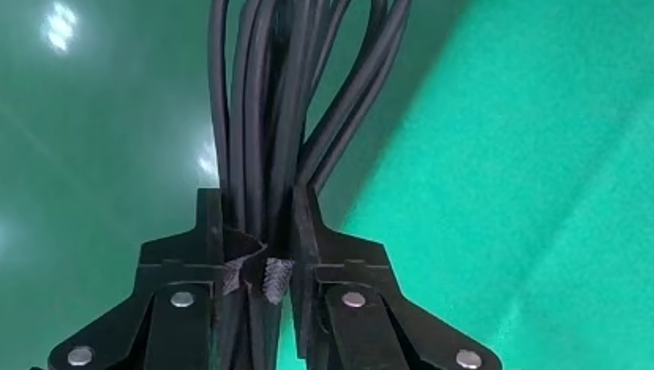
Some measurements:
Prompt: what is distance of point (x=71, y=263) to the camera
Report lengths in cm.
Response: 55.5 centimeters

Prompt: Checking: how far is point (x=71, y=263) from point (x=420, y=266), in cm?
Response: 29.4 centimeters

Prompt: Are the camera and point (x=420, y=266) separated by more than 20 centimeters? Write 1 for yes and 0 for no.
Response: 1

